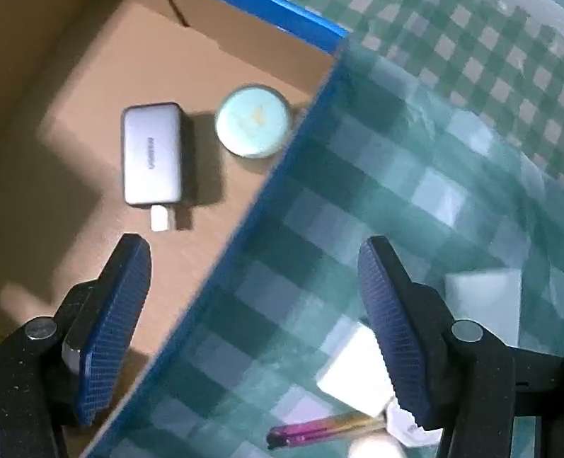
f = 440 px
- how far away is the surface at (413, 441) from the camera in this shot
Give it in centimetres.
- 27.6 centimetres.
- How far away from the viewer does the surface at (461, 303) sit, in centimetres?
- Approximately 27.0 centimetres.
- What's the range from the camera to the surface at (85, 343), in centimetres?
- I'd say 7.5 centimetres.
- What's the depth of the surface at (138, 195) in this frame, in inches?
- Roughly 10.5 inches from the viewpoint.
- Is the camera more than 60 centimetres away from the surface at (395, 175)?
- No.
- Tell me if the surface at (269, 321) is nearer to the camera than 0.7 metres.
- Yes.
